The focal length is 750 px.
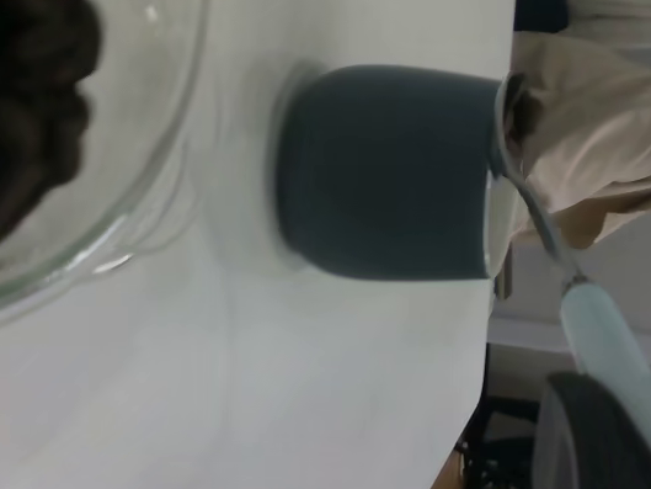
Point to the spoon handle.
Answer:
(620, 365)

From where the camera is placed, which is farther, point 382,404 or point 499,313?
point 499,313

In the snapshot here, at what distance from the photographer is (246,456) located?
1.113 feet

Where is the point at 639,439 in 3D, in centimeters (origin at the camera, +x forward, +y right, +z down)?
(10.5, 4.4, 2.7)

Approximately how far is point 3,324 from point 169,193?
79 mm

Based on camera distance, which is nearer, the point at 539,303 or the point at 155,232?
the point at 155,232

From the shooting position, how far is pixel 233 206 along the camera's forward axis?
30.0cm

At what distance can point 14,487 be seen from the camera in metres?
0.21

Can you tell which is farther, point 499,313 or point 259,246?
point 499,313

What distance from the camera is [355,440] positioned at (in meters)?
0.47

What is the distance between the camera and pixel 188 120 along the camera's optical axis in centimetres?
26.6

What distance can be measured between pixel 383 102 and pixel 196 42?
0.08 metres

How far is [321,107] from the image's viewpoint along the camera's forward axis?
0.31 m

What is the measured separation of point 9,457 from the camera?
20.5 cm

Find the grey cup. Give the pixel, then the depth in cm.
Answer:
(387, 174), 28.6 cm

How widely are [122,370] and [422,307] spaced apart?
0.37 m

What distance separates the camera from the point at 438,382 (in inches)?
26.40

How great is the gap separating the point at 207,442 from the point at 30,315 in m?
0.12

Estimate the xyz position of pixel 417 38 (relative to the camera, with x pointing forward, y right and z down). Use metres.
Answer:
(0.501, 0.061, -0.136)
